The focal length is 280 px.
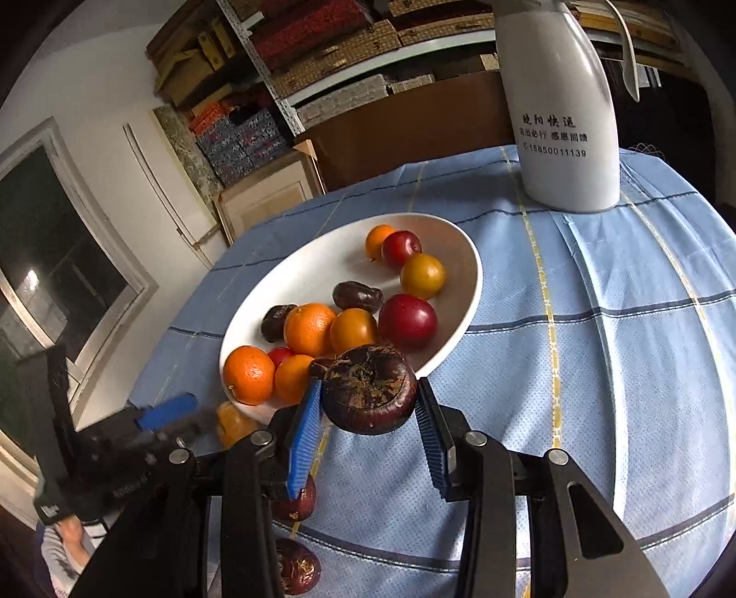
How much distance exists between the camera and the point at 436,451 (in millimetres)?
76

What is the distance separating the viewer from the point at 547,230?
24.5cm

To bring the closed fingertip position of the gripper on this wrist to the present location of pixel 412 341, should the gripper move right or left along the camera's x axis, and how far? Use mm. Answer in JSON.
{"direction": "right", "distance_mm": 27}

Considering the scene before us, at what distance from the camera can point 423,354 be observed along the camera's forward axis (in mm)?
185

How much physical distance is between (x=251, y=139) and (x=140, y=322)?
40.43 inches

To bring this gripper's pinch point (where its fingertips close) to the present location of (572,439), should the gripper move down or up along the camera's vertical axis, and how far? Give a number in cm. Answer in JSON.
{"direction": "down", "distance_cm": 3.6}

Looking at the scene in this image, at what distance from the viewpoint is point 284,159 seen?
107.1cm

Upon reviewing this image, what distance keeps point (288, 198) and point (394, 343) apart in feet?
3.84

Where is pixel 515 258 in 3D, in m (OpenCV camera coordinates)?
(0.135, -0.051, 0.236)

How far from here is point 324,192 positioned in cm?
110.9

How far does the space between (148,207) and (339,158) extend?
95.4 centimetres

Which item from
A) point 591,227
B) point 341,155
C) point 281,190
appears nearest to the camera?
point 591,227

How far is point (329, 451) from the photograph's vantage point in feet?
0.59

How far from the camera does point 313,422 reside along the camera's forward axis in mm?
95

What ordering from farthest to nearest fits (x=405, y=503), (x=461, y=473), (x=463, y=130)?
(x=463, y=130) → (x=405, y=503) → (x=461, y=473)

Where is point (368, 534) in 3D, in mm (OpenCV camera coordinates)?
(-1, 131, 130)

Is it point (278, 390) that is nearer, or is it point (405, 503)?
point (405, 503)

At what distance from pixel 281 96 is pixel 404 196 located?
0.96 m

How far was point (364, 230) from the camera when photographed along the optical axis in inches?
13.05

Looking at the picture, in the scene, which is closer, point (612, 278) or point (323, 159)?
point (612, 278)

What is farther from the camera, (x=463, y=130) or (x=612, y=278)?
(x=463, y=130)

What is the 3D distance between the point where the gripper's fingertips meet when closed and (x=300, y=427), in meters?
0.05

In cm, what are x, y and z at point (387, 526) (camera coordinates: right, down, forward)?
(1.0, 12.4, 13.1)

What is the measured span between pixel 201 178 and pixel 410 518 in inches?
66.72

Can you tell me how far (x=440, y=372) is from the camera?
0.628ft

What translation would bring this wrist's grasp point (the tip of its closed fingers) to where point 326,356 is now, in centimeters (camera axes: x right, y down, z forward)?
(-3.5, -0.3, 8.9)

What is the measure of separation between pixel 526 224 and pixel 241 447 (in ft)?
1.04
